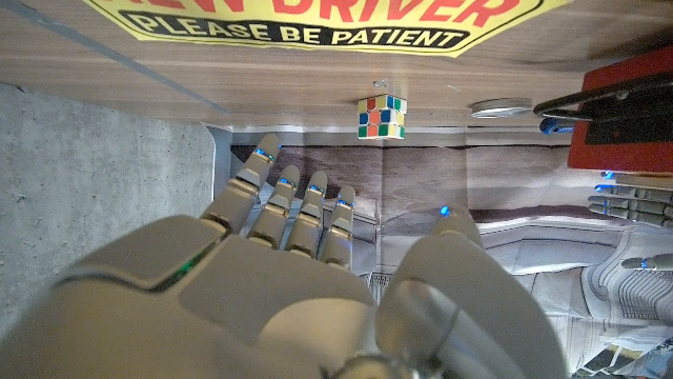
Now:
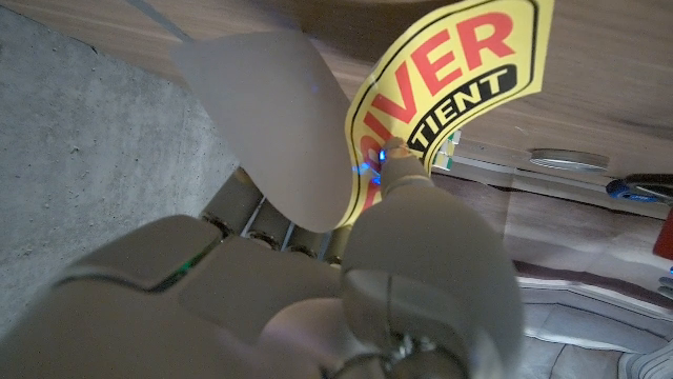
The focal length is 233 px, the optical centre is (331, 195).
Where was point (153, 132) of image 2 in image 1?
[105, 164]
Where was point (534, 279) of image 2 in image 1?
[501, 222]
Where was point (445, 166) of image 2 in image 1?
[398, 135]
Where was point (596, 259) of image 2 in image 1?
[546, 192]
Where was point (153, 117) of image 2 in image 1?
[102, 149]
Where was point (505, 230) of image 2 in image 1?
[467, 184]
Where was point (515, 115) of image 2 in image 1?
[443, 74]
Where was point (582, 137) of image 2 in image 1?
[502, 84]
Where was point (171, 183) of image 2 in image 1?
[138, 213]
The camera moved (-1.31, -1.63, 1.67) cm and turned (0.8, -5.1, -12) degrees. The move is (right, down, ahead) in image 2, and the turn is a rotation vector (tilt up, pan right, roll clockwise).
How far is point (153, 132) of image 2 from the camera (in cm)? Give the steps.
Match in image 1: (105, 164)
Lens distortion: small
Without the rotation = (105, 164) rotated by (-0.8, 5.1, 12) degrees = (152, 129)
Parallax in y = 129 - 132 = -3 px, too small to triangulate
Estimated depth ≈ 48.6 cm
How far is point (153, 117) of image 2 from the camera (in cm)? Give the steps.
Match in image 1: (102, 149)
Lens distortion: small
Without the rotation = (102, 149) rotated by (-0.8, 5.1, 12) degrees = (153, 115)
Parallax in y = 115 - 117 = -2 px, too small to triangulate
Estimated depth ≈ 47.9 cm
